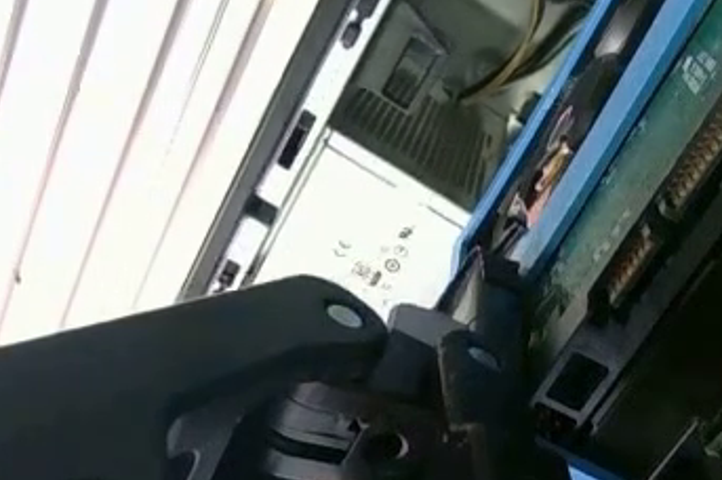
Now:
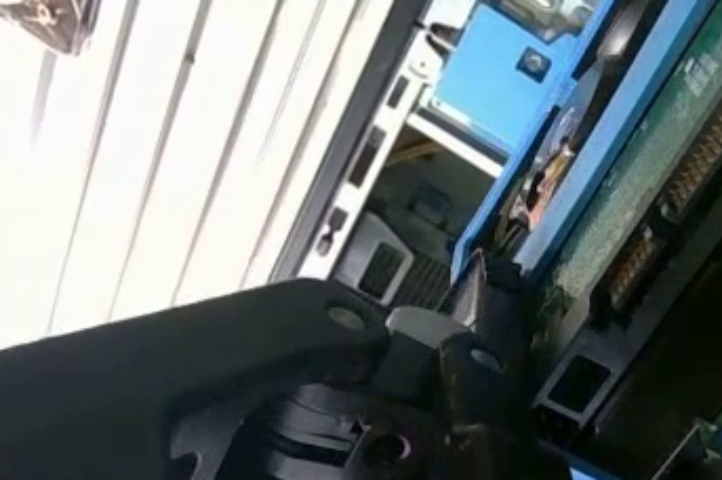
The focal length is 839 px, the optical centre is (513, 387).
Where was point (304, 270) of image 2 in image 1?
[325, 67]
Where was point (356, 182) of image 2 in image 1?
out of view
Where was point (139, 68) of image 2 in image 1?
out of view
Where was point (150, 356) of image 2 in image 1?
on the gripper
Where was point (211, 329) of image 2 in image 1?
on the gripper
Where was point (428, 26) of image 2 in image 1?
out of view
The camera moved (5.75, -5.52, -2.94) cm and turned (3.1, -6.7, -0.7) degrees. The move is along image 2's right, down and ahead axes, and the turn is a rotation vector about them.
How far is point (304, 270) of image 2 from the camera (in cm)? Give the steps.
Same point in image 1: (325, 67)
Lens distortion: small
With the camera's turn undone = (325, 67) rotated by (-3.1, 6.7, 0.7) degrees = (432, 122)
Shift in y = 122 - 270 = -148 px
Pixels from centre = 122 - 387 = -265 px
Depth = (focal length * move down - pixels from centre * move ahead) / shift = (839 * (-5.52) - (-265) * (-2.94)) / (-148) = (-4631.28 - 779.1) / (-148) = -5410.38 / (-148) = 36.6 cm
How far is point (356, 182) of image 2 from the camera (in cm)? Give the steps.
Same point in image 1: out of view, so can't triangulate
Depth by eye: about 33.5 cm
